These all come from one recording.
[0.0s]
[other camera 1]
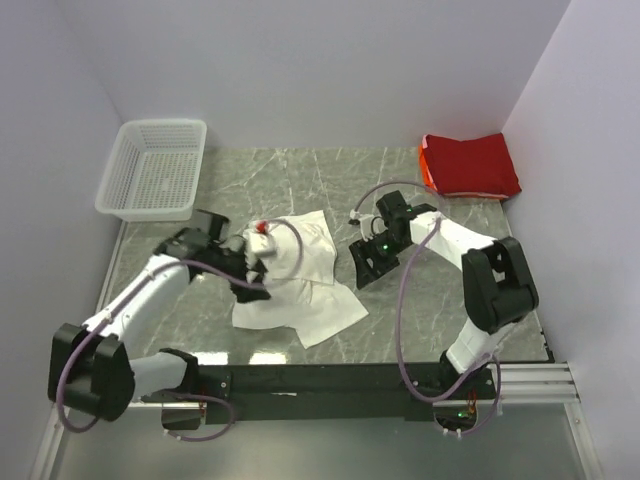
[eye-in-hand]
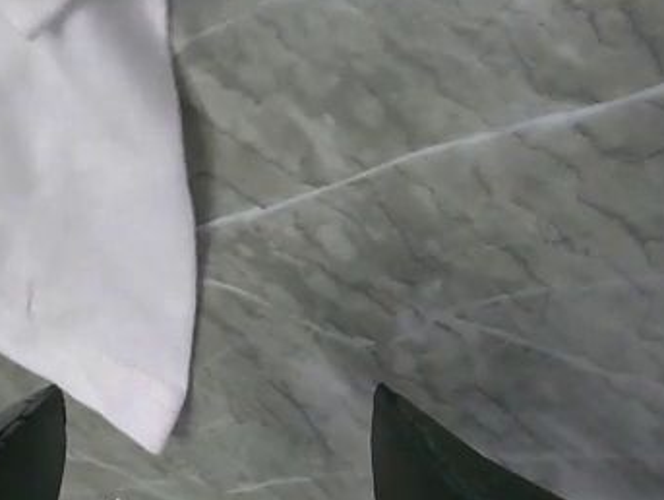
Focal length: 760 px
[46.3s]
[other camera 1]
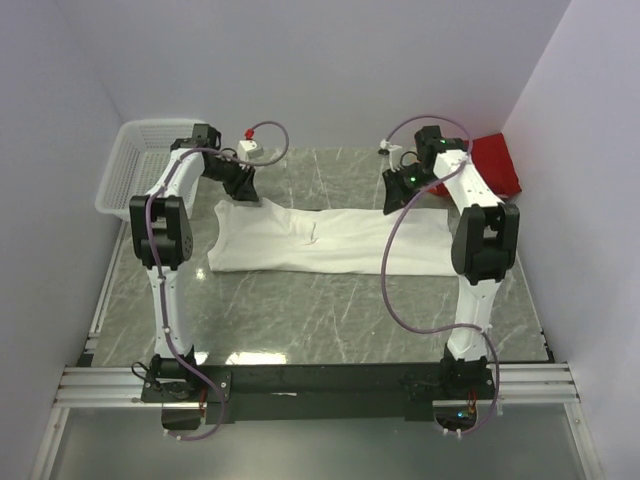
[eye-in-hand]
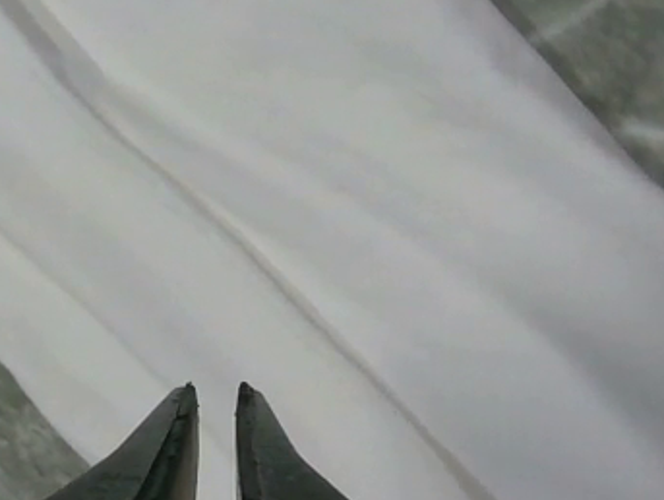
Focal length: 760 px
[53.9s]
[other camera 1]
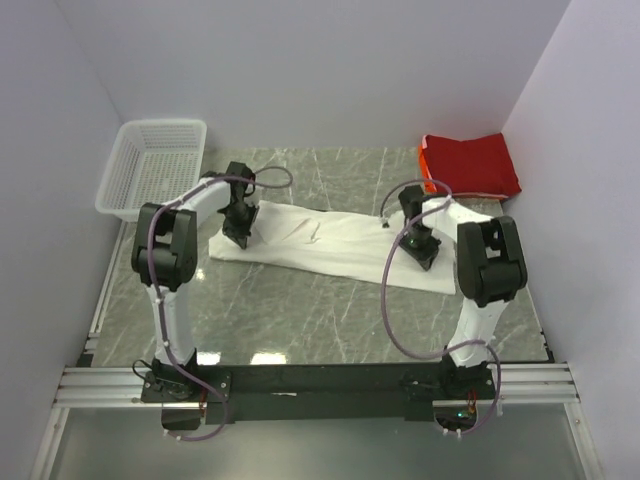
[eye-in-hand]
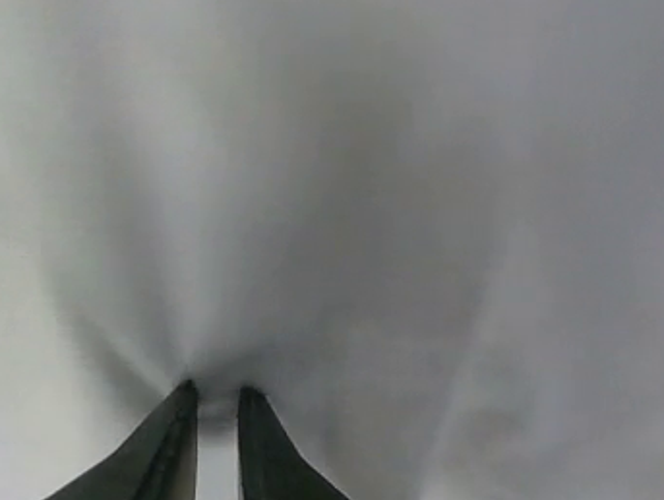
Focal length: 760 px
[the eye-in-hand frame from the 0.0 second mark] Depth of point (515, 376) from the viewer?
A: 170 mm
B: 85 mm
A
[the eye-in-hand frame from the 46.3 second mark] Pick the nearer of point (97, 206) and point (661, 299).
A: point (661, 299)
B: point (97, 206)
A
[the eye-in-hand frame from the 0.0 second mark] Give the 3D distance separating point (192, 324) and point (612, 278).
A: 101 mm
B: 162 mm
A
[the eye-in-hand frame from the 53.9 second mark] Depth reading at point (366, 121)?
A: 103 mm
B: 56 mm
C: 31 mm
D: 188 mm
A
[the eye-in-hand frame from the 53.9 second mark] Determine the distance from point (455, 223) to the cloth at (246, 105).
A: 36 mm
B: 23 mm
A
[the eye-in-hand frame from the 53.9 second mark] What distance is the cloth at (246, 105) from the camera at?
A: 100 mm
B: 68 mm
A
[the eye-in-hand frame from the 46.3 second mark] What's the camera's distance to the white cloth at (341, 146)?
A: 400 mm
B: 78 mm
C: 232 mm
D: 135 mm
C
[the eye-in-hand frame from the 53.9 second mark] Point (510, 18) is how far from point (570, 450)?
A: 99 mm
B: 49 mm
A
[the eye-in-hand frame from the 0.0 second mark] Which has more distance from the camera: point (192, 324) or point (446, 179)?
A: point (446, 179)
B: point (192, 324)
B
